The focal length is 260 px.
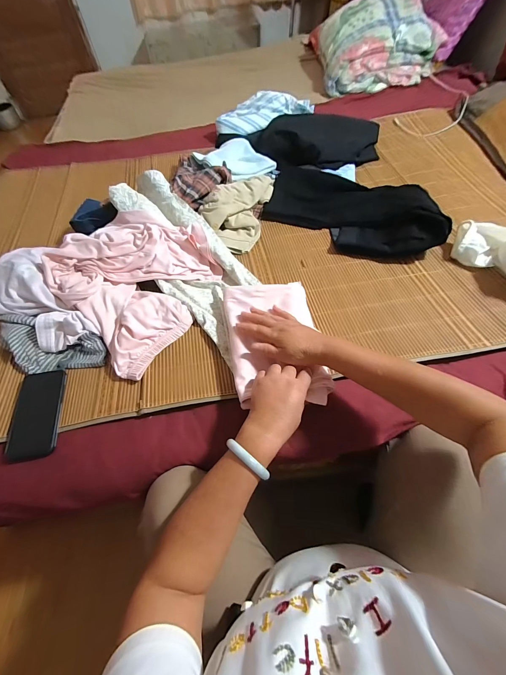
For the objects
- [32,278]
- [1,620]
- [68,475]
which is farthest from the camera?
[1,620]

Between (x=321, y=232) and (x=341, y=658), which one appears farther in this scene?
(x=321, y=232)

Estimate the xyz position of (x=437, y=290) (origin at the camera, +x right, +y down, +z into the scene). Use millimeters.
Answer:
(409, -102, 617)

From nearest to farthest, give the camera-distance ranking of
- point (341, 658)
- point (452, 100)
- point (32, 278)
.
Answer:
point (341, 658) < point (32, 278) < point (452, 100)

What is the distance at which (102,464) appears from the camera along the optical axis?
1.391 ft

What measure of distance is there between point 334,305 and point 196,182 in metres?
0.522

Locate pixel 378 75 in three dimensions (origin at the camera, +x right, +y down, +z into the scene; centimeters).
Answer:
(50.1, -105.3, 114.6)

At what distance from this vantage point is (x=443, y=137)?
0.972m

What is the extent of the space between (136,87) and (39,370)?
158.3 centimetres

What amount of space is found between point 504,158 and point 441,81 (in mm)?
559

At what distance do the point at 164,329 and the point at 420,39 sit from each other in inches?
59.90

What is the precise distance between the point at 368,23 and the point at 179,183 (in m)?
1.128

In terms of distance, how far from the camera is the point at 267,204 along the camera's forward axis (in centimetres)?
79.7

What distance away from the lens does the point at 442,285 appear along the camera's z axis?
2.050 feet

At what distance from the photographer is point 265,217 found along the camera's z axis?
774 millimetres

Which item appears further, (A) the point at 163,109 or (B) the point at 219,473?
(A) the point at 163,109

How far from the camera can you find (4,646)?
598 millimetres

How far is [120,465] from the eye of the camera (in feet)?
1.383

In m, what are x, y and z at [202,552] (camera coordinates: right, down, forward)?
(-0.063, 0.261, 0.303)

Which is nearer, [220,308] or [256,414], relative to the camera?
[256,414]

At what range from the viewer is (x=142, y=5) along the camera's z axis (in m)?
1.846

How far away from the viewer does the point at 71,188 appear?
842 mm

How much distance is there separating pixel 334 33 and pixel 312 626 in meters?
1.878
